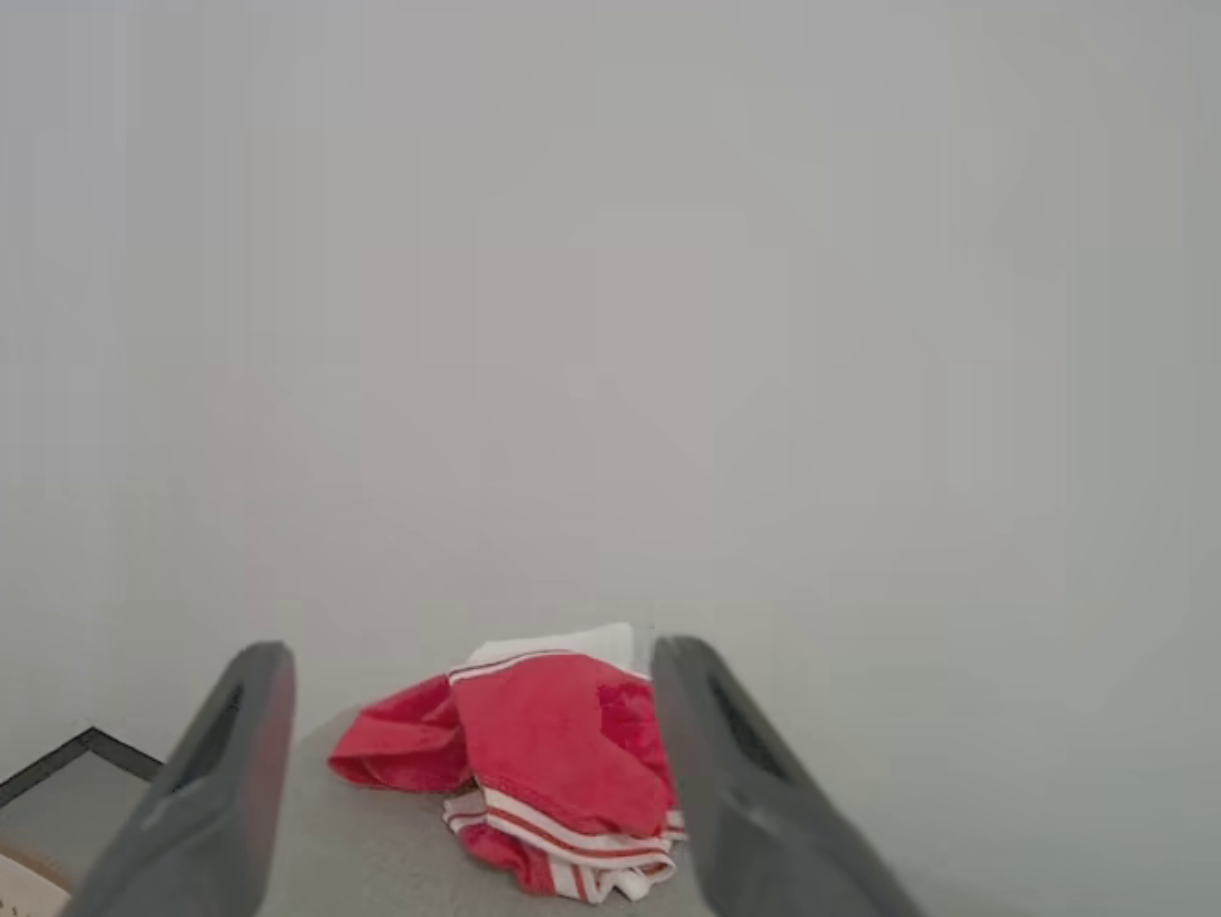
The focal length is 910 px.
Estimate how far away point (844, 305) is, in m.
0.54
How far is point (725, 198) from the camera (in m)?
0.54
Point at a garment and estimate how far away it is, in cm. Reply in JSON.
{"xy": [523, 736], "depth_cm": 39.2}
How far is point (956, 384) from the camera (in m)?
0.53
